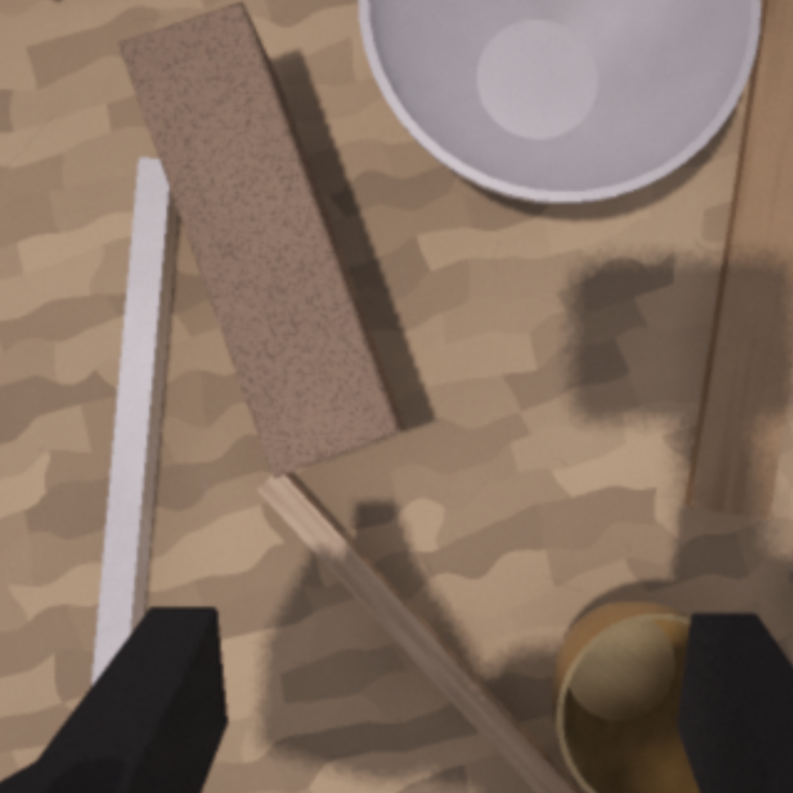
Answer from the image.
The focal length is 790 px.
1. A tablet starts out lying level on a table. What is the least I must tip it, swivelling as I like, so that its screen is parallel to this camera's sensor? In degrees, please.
3 degrees
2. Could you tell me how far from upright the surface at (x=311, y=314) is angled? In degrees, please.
90 degrees
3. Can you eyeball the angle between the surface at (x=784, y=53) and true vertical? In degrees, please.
90 degrees
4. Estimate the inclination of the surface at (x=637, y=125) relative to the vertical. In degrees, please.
39 degrees
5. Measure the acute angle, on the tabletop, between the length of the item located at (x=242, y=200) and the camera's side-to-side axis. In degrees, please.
70 degrees
